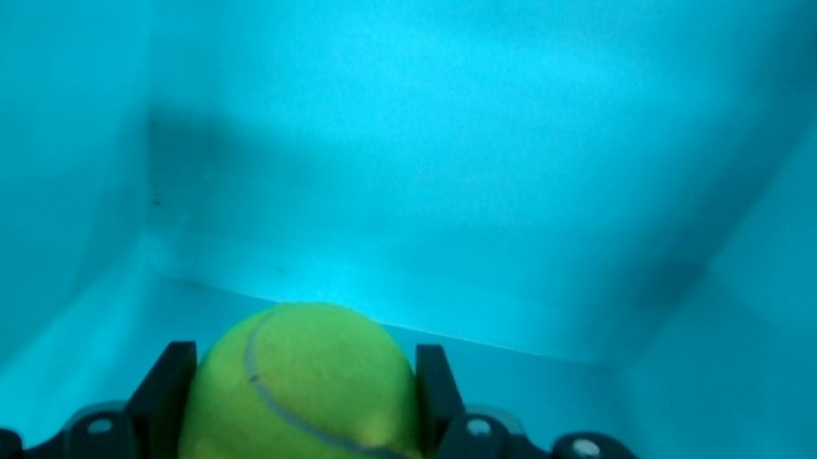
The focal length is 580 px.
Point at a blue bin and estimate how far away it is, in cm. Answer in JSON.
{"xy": [459, 74], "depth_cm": 19.0}
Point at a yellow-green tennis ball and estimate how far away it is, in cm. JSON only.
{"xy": [302, 422], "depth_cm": 12.1}
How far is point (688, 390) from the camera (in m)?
0.22
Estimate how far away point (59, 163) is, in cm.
15.6
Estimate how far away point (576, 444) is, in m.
0.10
